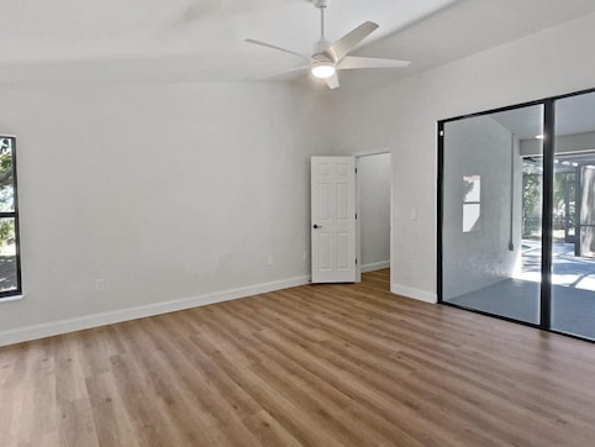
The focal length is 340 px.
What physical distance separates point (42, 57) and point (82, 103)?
0.90 m

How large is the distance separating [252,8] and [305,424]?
300 cm

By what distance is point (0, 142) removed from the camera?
3568 mm

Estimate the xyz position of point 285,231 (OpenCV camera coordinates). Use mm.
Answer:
(-177, 116, 5458)

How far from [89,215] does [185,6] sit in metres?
2.62

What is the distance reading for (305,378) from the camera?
271cm

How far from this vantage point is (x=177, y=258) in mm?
4561

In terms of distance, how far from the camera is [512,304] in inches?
162

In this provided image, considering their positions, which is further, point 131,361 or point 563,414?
point 131,361

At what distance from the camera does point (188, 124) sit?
14.9 feet

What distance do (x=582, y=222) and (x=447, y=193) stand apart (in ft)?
4.93

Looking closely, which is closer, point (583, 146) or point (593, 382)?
point (593, 382)

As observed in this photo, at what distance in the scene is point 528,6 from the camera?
112 inches

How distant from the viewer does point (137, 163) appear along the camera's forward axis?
167 inches

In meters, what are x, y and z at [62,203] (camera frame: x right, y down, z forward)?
(-2.55, -0.23, 3.84)

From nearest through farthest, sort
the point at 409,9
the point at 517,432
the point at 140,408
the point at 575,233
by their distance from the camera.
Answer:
the point at 517,432 → the point at 140,408 → the point at 409,9 → the point at 575,233

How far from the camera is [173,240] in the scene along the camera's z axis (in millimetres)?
4523

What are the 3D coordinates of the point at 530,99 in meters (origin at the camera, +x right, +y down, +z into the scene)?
(2.44, -1.30, 3.44)

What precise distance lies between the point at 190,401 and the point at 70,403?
0.86m

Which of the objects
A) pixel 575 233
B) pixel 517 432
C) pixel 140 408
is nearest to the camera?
pixel 517 432

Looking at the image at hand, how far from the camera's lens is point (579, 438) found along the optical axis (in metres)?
1.91

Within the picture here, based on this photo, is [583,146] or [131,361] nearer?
[131,361]

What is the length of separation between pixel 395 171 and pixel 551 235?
209 cm
